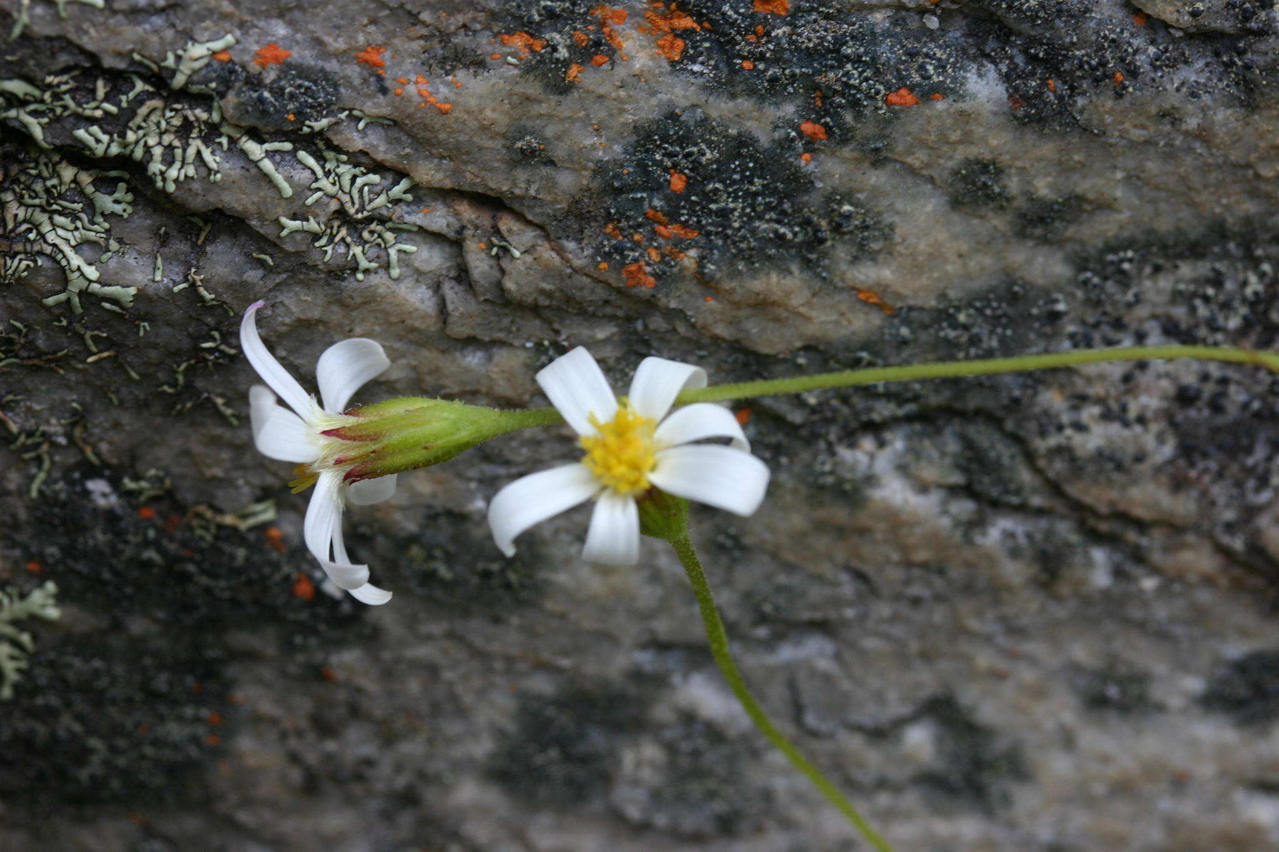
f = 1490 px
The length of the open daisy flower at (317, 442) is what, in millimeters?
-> 19 millimetres
